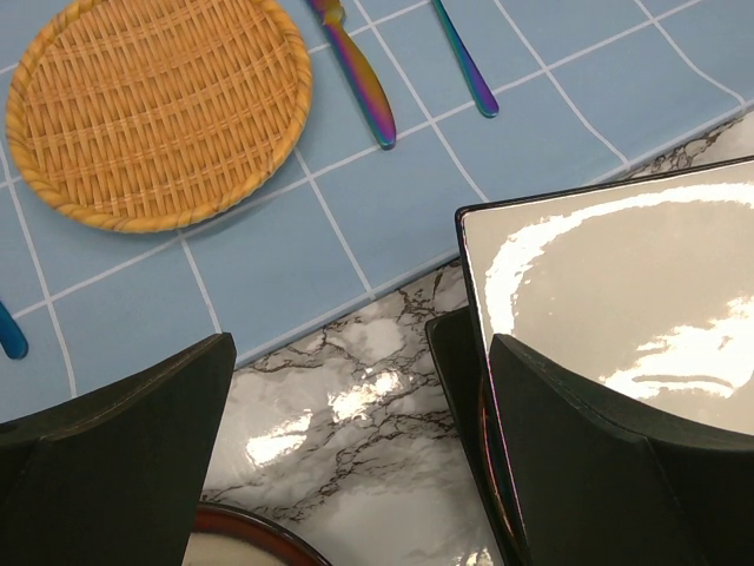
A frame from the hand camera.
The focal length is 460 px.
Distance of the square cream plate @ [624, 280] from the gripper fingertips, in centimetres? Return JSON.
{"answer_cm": 12.7}
